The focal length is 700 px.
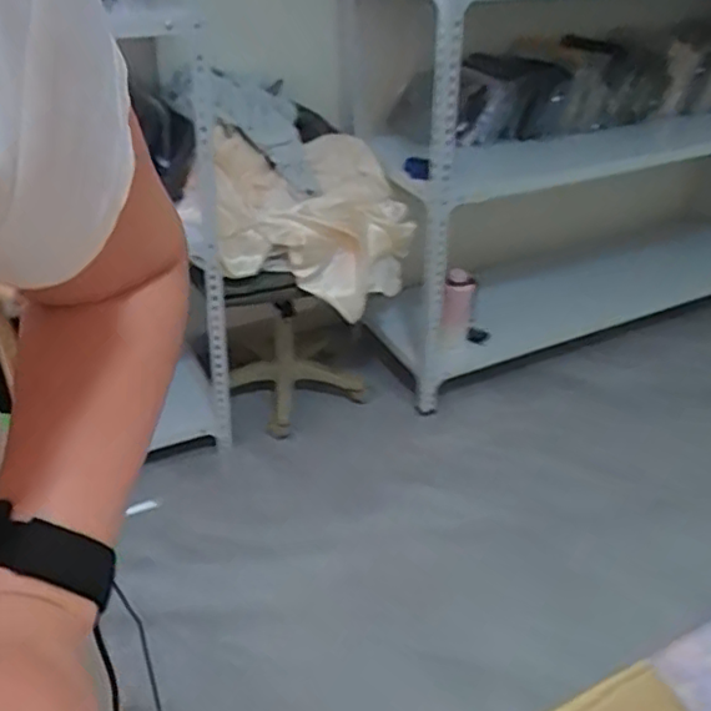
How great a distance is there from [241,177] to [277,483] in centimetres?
71.4

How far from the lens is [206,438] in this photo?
66.56 inches

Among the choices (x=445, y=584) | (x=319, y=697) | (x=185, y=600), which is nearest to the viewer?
(x=319, y=697)

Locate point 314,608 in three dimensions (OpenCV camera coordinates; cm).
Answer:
(-7.7, 48.3, 133.1)

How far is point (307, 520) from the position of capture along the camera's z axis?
1564 mm

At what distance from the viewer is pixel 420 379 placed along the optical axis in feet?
5.935

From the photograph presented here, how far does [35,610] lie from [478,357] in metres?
1.698

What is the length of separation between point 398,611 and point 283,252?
77.4cm

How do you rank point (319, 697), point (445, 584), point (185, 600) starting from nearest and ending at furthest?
1. point (319, 697)
2. point (185, 600)
3. point (445, 584)

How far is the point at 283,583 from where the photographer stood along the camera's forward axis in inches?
54.73

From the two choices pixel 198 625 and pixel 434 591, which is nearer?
pixel 198 625

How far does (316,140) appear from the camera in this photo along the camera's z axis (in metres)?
1.639

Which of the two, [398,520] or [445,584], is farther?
[398,520]

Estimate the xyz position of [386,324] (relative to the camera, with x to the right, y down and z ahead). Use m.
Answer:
(0.081, -0.081, 1.841)

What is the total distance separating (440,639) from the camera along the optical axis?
1.333 m

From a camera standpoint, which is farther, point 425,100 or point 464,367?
point 464,367

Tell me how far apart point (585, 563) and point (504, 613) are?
25.9 centimetres

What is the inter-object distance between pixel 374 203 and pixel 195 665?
1001 millimetres

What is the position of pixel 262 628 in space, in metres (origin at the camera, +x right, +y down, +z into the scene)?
(-0.172, 0.505, 1.292)

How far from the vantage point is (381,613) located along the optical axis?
135.5 centimetres

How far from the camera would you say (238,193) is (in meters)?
1.533

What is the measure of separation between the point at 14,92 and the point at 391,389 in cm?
175.0

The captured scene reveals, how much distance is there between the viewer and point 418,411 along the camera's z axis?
1872mm
